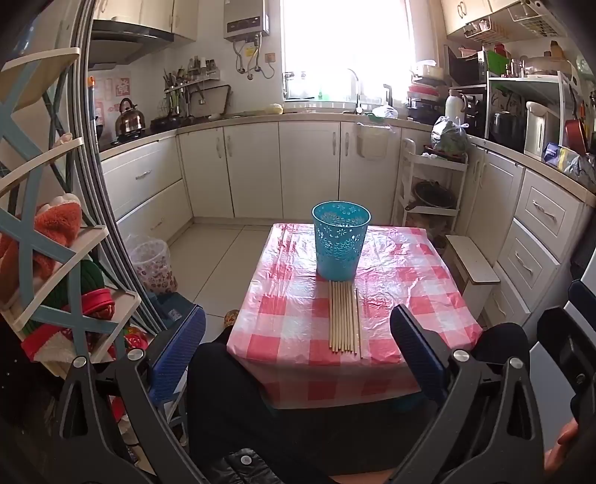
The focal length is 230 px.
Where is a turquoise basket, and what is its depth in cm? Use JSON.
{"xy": [334, 256], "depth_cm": 52.8}
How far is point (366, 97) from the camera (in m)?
1.642
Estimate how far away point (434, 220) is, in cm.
126.3
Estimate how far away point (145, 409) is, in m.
0.040
